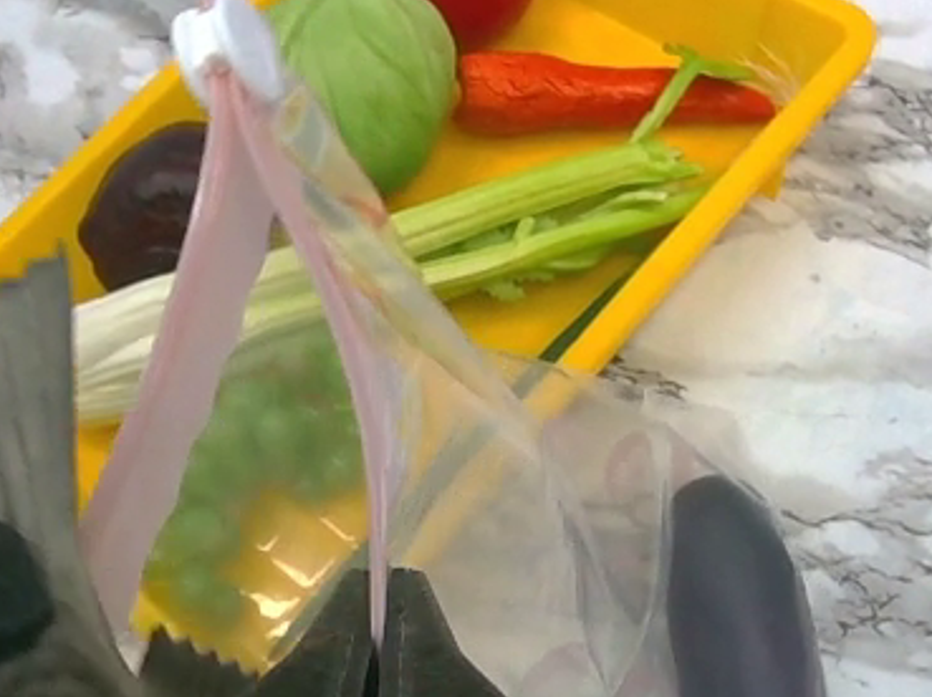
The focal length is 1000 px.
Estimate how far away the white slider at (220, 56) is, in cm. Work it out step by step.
Physical size ≈ 1.5 cm
Edges: (183, 71), (273, 37)
Size in pixels = √((273 − 183)² + (71 − 37)²) = 96 px
Depth = focal length × physical size / size in pixels = 1000 × 1.5 / 96 = 15.6 cm
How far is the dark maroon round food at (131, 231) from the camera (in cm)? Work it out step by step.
Physical size ≈ 6.8 cm
Edges: (118, 286), (156, 132)
Size in pixels = √((156 − 118)² + (286 − 132)²) = 159 px
Depth = focal length × physical size / size in pixels = 1000 × 6.8 / 159 = 42.8 cm
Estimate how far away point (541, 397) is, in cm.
39.1
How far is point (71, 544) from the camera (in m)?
0.123
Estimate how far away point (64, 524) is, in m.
0.123
